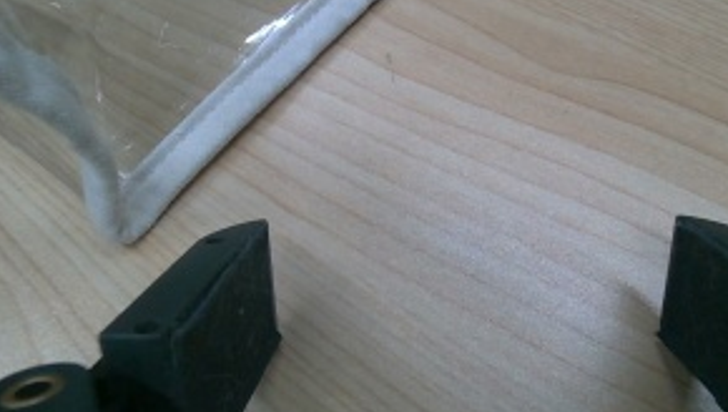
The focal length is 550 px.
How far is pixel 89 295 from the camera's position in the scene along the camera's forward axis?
0.122 m

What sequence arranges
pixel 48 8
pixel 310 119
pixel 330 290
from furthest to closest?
1. pixel 48 8
2. pixel 310 119
3. pixel 330 290

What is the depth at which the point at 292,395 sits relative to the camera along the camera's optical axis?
107 millimetres

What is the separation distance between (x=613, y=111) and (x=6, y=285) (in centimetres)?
14.4

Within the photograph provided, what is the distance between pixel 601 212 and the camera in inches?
4.67

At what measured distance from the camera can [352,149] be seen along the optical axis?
134mm

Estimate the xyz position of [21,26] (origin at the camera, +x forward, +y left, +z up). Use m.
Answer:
(0.165, 0.095, 0.050)

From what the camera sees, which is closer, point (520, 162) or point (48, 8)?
point (520, 162)

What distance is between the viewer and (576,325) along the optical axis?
10.7cm

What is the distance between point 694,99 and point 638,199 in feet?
0.114

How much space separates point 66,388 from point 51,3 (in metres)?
0.146

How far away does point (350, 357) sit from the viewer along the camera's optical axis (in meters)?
0.110

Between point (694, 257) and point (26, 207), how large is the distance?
0.140 m

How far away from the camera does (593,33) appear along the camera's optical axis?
0.143 meters

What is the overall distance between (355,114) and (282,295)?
0.049 m

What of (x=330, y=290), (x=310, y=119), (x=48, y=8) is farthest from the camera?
(x=48, y=8)

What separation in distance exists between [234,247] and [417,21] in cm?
9.7

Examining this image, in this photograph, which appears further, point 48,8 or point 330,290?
point 48,8

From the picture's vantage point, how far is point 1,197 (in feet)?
0.449

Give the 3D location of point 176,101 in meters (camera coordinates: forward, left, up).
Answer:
(0.146, 0.047, 0.027)

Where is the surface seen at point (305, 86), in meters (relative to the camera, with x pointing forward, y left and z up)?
(0.145, 0.015, 0.031)

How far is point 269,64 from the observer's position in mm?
143
